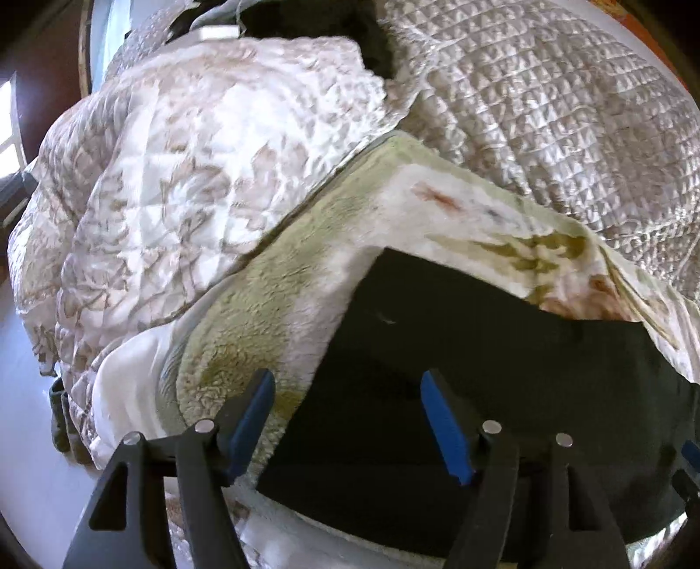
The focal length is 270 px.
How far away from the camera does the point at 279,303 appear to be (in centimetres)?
15.0

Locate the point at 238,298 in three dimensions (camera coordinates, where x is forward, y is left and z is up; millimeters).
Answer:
(148, 62, 2)

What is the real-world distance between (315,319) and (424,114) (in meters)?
0.412

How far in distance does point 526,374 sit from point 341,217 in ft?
0.580

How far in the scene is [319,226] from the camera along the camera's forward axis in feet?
0.639

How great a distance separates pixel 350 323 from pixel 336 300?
1.8cm

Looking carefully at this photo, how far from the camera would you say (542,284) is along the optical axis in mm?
217

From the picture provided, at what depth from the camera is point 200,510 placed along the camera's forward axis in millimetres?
40

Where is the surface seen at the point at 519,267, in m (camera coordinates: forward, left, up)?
(0.225, -0.172, 0.033)

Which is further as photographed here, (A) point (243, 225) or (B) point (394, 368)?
(A) point (243, 225)

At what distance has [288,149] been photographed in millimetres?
179

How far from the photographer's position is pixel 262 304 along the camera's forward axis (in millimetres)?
148

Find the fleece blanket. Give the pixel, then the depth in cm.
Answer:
(245, 315), 14.2 cm

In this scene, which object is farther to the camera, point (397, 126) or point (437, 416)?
point (397, 126)

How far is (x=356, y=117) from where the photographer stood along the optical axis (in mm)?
266

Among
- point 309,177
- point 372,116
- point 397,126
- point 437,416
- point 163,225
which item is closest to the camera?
point 437,416

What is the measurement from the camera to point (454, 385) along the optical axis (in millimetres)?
130

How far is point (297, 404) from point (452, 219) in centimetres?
22.3
